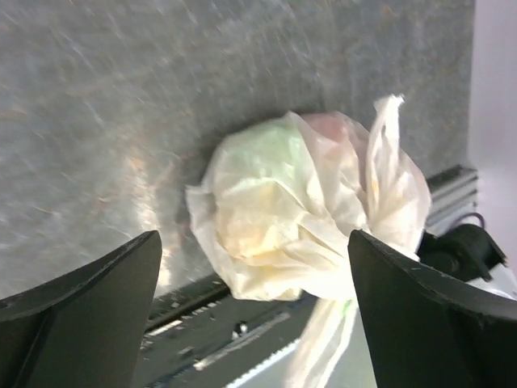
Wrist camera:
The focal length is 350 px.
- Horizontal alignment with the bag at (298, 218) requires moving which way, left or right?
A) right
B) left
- A) right
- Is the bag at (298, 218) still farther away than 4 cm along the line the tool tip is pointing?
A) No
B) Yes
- B) Yes
